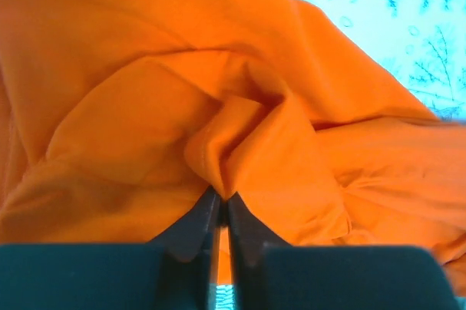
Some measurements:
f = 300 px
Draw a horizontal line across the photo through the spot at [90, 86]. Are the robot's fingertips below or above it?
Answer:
below
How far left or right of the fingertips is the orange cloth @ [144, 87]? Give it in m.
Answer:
left by 0.034 metres
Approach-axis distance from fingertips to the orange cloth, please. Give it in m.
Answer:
0.026 metres
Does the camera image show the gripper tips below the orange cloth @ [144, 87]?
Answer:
yes
